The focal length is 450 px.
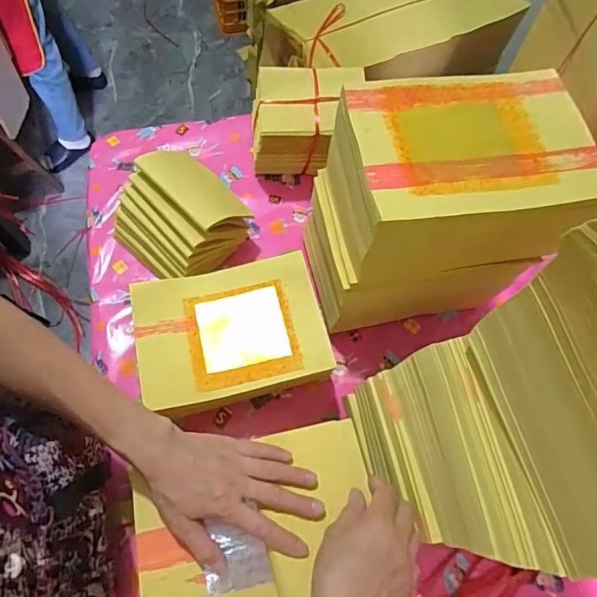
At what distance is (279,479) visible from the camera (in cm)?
46.2

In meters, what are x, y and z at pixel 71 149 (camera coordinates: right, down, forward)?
(-0.816, -0.535, 1.481)

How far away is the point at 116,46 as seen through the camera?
1.640m

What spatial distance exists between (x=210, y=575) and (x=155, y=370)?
20.8cm

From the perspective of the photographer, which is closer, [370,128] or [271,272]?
[370,128]

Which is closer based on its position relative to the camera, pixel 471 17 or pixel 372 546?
pixel 372 546

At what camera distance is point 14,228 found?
1.192 m

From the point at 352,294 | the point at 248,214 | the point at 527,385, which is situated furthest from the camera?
the point at 248,214

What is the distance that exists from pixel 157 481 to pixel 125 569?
201 millimetres

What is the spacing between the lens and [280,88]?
642 mm

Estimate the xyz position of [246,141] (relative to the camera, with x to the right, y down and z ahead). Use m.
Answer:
(-0.092, -0.276, 0.758)

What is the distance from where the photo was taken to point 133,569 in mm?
540

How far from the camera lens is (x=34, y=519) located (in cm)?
31.0

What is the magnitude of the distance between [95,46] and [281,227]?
4.863 ft

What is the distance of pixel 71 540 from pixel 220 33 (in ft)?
6.045

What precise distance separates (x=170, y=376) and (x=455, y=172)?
37.5 centimetres

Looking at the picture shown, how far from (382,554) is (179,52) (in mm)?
1852

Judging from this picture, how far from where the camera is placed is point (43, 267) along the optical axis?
139.8cm

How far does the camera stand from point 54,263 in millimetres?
1410

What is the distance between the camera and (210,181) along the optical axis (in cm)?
64.3

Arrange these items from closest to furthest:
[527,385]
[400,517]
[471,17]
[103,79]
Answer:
[527,385]
[400,517]
[471,17]
[103,79]

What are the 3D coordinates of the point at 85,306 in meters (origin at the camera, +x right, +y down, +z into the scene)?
(-0.676, 0.022, 1.361)

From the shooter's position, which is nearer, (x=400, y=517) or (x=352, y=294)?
(x=400, y=517)
